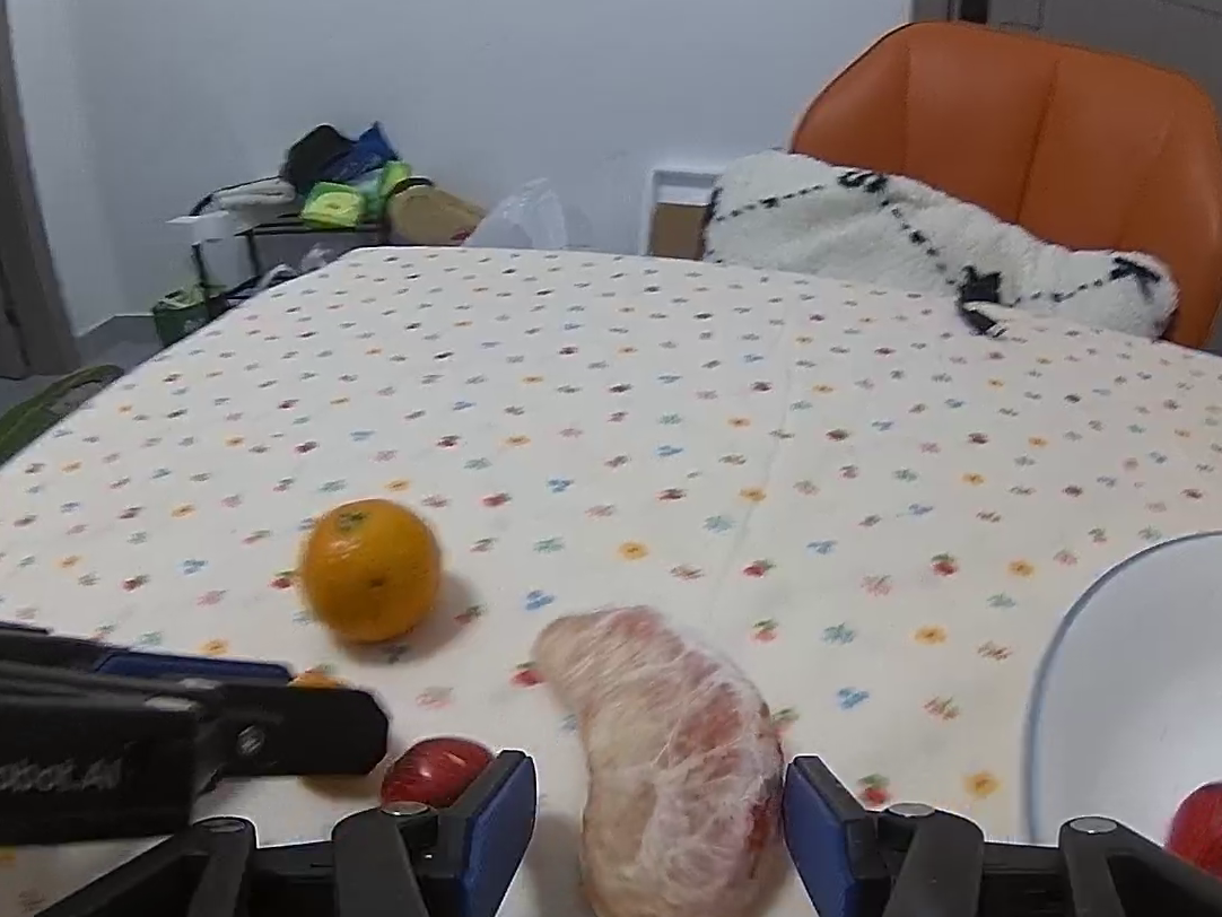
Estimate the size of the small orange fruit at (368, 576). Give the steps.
Real size ≈ 3.6 cm
Edges: (368, 500), (368, 642)
Apparent size = 642 - 500 = 142 px
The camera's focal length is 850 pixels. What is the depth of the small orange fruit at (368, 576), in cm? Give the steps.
Depth = focal length * real size / apparent size = 850 * 3.6 / 142 = 21.5 cm
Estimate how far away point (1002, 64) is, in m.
0.717
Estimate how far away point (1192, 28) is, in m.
1.051
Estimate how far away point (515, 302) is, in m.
0.413
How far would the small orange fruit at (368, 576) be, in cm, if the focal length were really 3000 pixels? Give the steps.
Depth = focal length * real size / apparent size = 3000 * 3.6 / 142 = 76.1 cm
